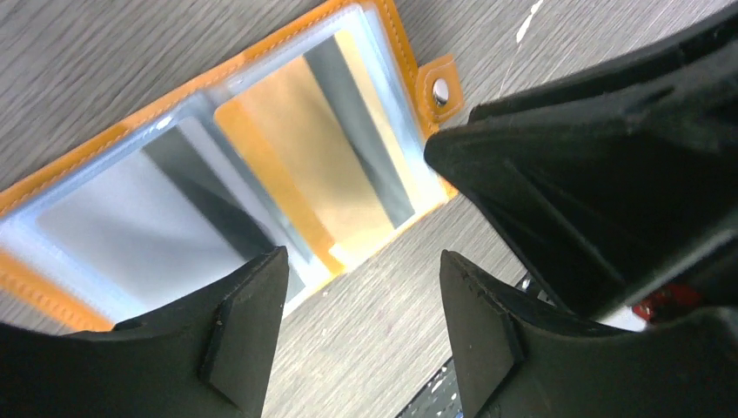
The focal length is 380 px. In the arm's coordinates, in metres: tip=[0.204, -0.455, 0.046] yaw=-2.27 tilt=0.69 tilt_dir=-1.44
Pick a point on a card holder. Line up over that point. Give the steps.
Card holder: pixel (267, 160)
Going straight down, the gripper lands at: (342, 239)
Offset right in the picture ≈ -0.029 m
Offset up in the picture ≈ 0.039 m
Picture right, in the arm's axes = (cos(yaw), sin(yaw)) = (cos(-2.27), sin(-2.27)) = (-0.644, -0.765)
Picture up, in the arm's axes = (-sin(yaw), cos(yaw)) = (0.765, -0.644)
Move = offset right × picture right + offset up × picture up = -0.029 × (-0.644, -0.765) + 0.039 × (0.765, -0.644) = (0.049, -0.003) m
Target = tip + move = (0.204, -0.455) + (0.049, -0.003) = (0.253, -0.458) m
Length of the move = √(0.049² + (-0.003)²) = 0.049 m
Already lined up (within 0.02 m)? 0.049 ≥ 0.02, so no
